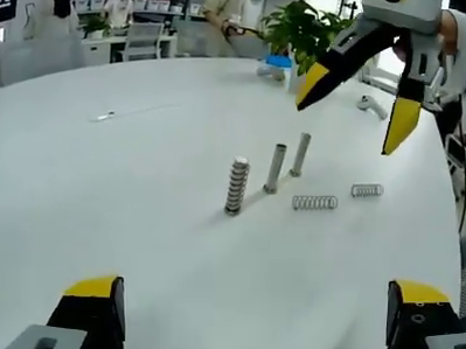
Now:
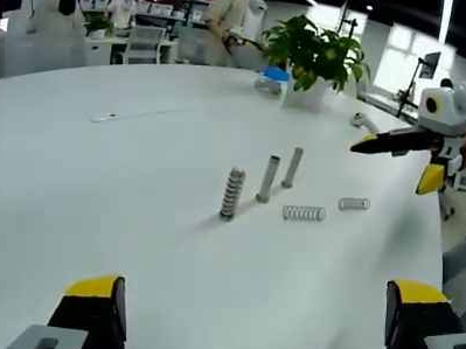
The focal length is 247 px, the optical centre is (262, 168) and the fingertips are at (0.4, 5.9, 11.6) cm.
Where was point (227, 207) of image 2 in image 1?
[232, 201]
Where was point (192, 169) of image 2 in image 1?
[194, 163]
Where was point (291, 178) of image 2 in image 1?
[299, 165]
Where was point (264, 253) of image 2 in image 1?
[274, 248]
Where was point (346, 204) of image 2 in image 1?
[359, 191]
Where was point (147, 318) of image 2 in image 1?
[150, 315]
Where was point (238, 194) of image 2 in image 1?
[243, 186]
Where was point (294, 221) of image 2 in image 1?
[305, 211]
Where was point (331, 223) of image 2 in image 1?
[343, 211]
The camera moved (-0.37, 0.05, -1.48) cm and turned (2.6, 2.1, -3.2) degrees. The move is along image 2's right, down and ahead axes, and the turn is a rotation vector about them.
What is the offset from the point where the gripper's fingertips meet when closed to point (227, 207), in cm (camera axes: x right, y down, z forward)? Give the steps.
Match in image 1: (232, 201)
Lens distortion: small
With the camera's turn undone = (232, 201) rotated by (-2.6, -2.1, 3.2) degrees = (220, 211)
Parallax in x = 220 - 227 = -7 px, too small to triangulate
Estimated depth ≈ 24.3 cm
Right of the camera ≈ -3.6 cm
Down from the camera ≈ 3.8 cm
From the fingertips = (right, down, depth) - fingertips = (-3.6, 3.8, 24.3) - (0.4, 5.9, 11.6) = (-4.0, -2.1, 12.7) cm
Between the fingers? no
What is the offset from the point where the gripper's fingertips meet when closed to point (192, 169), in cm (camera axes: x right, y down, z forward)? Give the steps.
Match in image 1: (194, 163)
Lens distortion: small
With the camera's turn undone = (194, 163) rotated by (-2.6, -2.1, 3.2) degrees = (184, 170)
Parallax in x = 184 - 192 = -8 px, too small to triangulate
Estimated depth ≈ 32.1 cm
Right of the camera ≈ -9.5 cm
Down from the camera ≈ 0.1 cm
From the fingertips = (right, down, depth) - fingertips = (-9.5, 0.1, 32.1) - (0.4, 5.9, 11.6) = (-9.9, -5.8, 20.5) cm
Between the fingers? no
